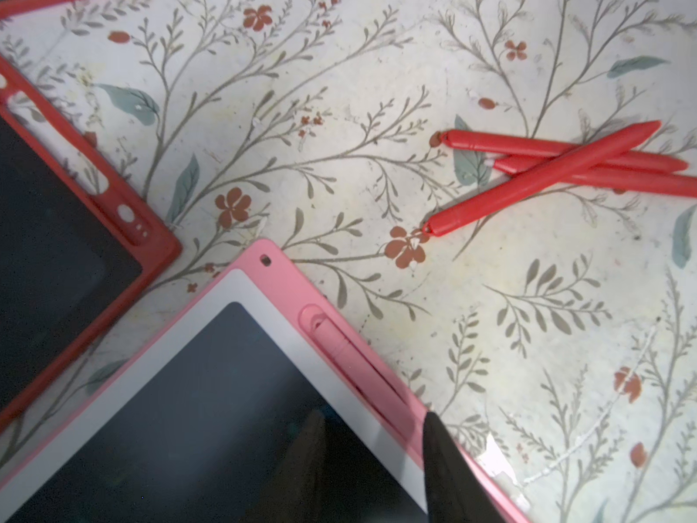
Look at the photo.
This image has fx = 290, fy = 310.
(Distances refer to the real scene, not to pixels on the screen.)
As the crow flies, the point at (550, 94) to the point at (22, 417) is twenty-five centimetres.
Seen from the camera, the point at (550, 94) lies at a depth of thirteen centimetres.
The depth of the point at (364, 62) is fourteen centimetres.
